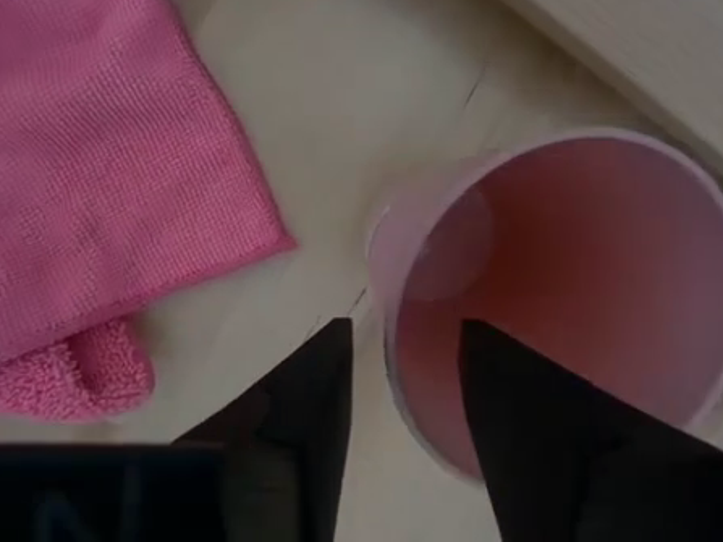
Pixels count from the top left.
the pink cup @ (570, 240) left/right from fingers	5 centimetres right
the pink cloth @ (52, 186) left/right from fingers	12 centimetres left
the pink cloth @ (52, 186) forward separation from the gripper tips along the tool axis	8 centimetres
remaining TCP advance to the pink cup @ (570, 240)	4 centimetres
